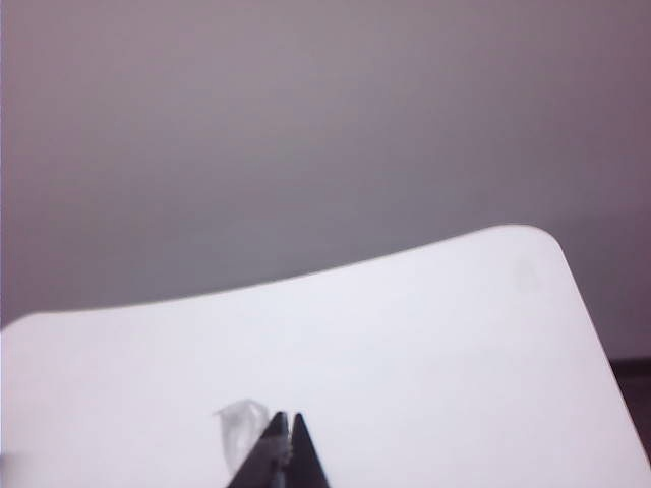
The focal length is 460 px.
[request] What's the extra depth of point <185, 247> beyond point <12, 383> in inches?
[reply] 18.3 inches
[request] What's the extra depth of point <94, 329> beyond point <561, 322> in inches?
[reply] 8.7 inches
[request] What's the extra depth of point <274, 218> beyond point <425, 321> in inches?
[reply] 20.0 inches
[request] the depth at point <306, 171> in inches?
[reply] 33.0 inches
[request] How far is point <425, 321> from point <185, 247> in inches?
[reply] 28.2 inches
[request] Length of the straight line joining point <274, 218> and point <306, 171> in inches?
[reply] 5.1 inches
